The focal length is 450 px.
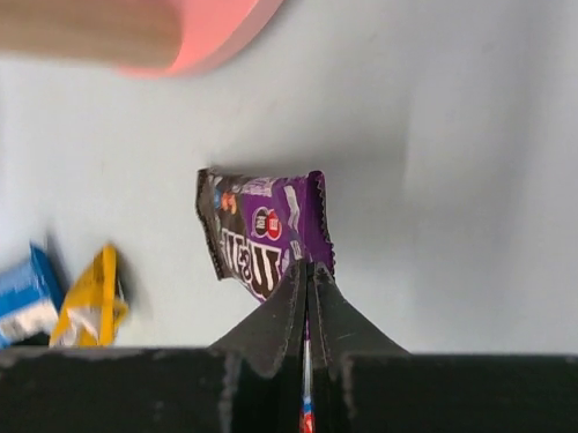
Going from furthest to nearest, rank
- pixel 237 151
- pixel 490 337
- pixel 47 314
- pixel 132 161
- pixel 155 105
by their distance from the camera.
pixel 47 314
pixel 132 161
pixel 155 105
pixel 237 151
pixel 490 337

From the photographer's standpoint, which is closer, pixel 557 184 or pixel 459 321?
pixel 557 184

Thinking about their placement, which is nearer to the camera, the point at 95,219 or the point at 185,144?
the point at 185,144

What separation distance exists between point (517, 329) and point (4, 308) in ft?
1.210

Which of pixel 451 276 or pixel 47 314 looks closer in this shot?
pixel 451 276

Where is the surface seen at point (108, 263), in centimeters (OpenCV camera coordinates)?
(-11.7, 3.1, 29.8)

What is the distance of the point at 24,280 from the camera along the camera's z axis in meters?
0.342

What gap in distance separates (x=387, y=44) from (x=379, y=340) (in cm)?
13.9

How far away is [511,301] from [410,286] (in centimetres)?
4.2

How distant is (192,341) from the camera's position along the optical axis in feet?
0.934

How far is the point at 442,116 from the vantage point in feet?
0.583

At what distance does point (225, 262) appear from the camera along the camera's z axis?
0.225 metres

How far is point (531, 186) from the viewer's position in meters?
0.165

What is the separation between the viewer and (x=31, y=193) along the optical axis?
0.348 meters

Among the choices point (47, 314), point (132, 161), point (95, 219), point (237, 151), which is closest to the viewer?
point (237, 151)

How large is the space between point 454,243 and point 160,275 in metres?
0.184

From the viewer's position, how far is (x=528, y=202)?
0.547 feet

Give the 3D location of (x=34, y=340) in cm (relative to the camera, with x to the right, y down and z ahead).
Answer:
(-21.0, 10.2, 38.0)

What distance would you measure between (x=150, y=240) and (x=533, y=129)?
22.1 centimetres

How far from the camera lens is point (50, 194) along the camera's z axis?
1.100ft

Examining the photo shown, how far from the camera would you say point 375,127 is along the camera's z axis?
19.4 centimetres

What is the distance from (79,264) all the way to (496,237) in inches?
11.18

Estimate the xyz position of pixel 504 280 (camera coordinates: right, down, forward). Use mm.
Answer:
(87, 26, 177)
